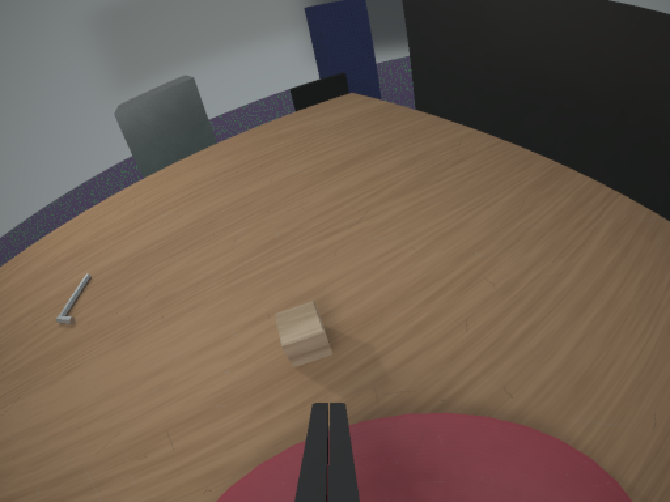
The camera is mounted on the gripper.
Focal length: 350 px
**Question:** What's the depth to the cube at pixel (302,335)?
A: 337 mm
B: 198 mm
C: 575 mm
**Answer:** B

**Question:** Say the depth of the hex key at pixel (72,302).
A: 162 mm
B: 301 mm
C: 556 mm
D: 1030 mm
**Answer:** B

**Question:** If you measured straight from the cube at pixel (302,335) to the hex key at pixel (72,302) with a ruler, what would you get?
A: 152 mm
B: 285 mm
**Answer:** B

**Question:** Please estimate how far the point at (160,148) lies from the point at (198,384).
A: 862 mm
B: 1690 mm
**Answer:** B

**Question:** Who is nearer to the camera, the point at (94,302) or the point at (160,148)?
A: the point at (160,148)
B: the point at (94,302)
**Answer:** B

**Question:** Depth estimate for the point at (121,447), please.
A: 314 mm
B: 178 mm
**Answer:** B

